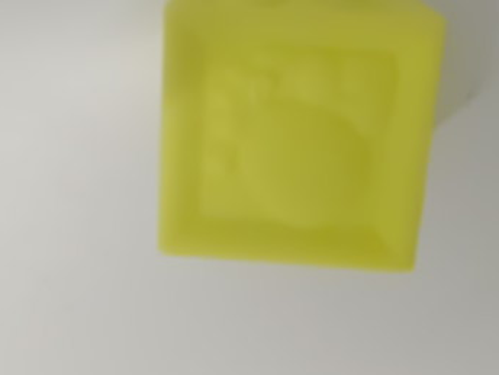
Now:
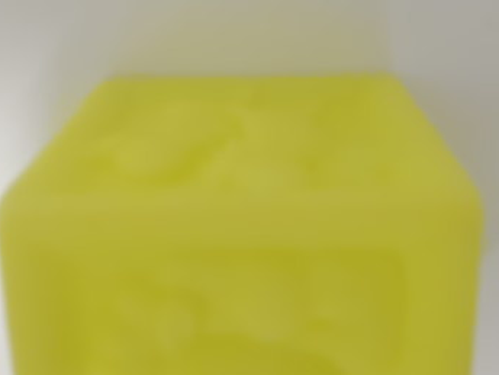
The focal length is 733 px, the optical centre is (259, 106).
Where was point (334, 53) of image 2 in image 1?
out of view
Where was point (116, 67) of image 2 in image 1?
out of view
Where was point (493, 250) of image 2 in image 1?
[449, 114]
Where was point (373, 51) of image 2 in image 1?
out of view
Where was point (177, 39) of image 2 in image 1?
out of view
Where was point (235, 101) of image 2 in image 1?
out of view
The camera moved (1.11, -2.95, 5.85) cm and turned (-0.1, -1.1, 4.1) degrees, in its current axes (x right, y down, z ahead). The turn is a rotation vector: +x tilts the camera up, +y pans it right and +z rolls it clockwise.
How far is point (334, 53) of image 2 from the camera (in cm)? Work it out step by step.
Same point in image 1: out of view, so can't triangulate
Depth: about 12.9 cm
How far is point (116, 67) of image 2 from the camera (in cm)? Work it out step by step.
Same point in image 1: out of view, so can't triangulate
Depth: about 12.9 cm
